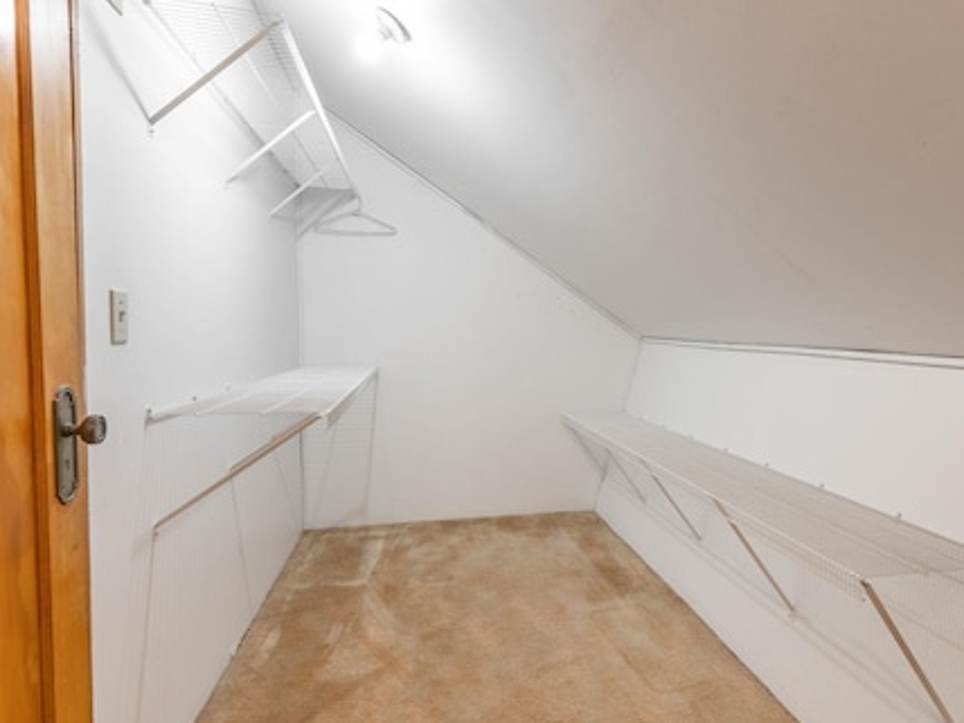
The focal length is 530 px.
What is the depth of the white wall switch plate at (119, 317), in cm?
109.2
